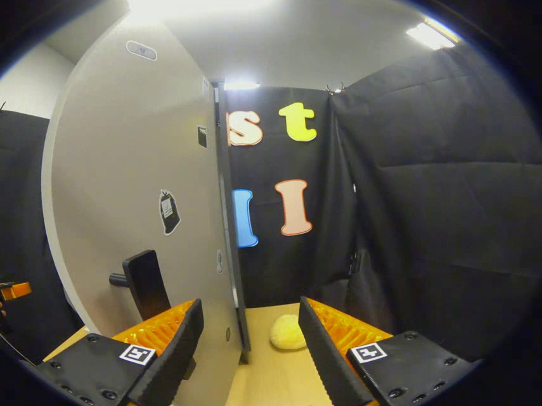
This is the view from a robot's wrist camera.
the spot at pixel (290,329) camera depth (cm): 56.6
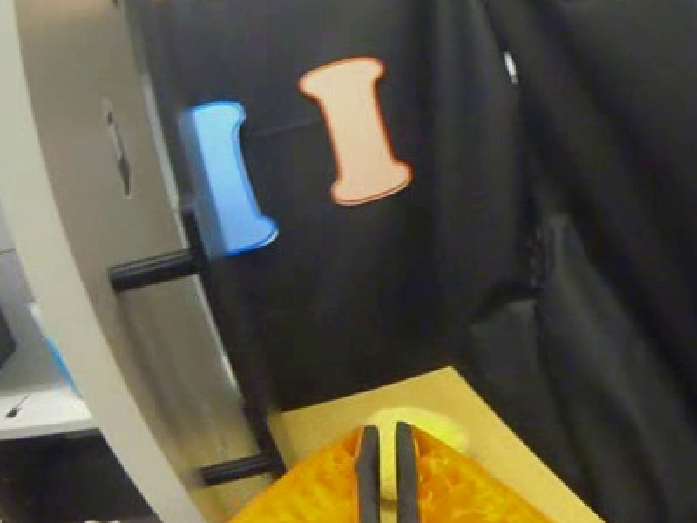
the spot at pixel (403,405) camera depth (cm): 97.9
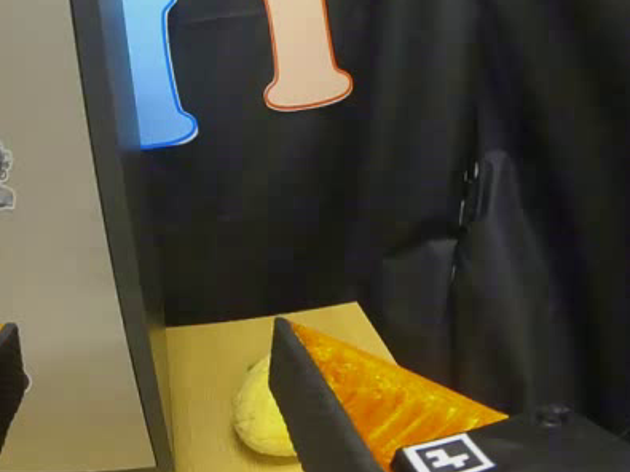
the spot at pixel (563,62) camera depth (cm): 66.2
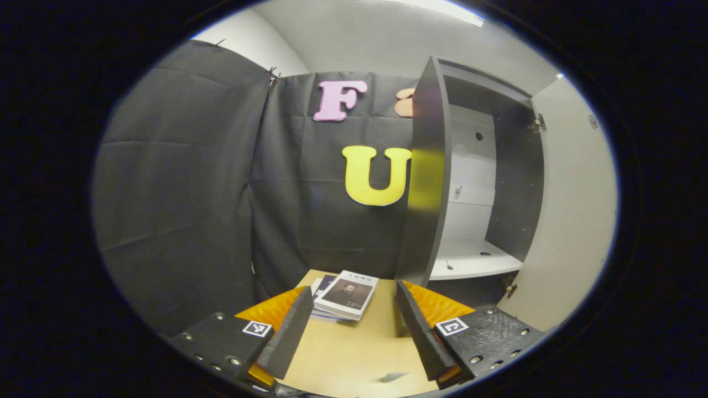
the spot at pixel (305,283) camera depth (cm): 80.0
